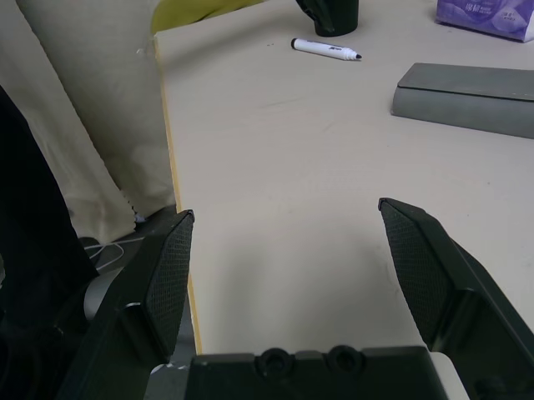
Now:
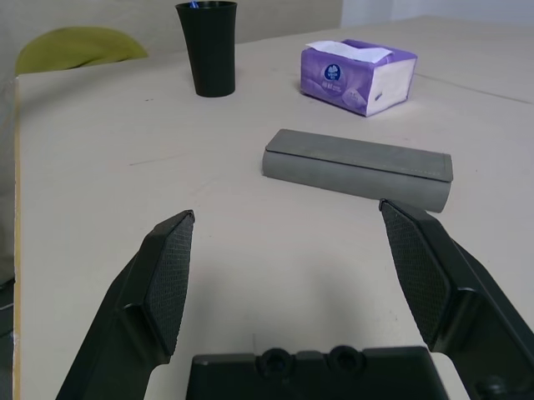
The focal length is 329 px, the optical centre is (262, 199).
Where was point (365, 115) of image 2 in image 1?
[522, 40]
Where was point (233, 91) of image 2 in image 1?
[355, 27]
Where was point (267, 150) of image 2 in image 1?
[399, 86]
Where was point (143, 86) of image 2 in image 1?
[264, 31]
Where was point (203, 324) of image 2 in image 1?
[337, 250]
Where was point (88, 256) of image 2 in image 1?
[232, 187]
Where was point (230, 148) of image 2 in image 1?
[356, 88]
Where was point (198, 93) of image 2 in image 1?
[318, 34]
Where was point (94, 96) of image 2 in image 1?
[221, 45]
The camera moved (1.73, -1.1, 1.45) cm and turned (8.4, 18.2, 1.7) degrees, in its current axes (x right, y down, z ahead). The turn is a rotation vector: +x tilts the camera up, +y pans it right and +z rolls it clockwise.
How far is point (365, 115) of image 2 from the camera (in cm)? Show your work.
In image 1: (522, 40)
Lens distortion: small
Corrected for the turn = (522, 40) rotated by (-8.4, -18.2, -1.7) degrees = (371, 111)
Parallax in x = 371 - 365 = 6 px, too small to triangulate
Estimated depth ~ 42.4 cm
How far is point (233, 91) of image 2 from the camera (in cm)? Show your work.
In image 1: (355, 27)
Lens distortion: small
Corrected for the turn = (355, 27) rotated by (-8.4, -18.2, -1.7) degrees = (242, 88)
Parallax in x = 242 - 233 = 9 px, too small to triangulate
Estimated depth ~ 51.0 cm
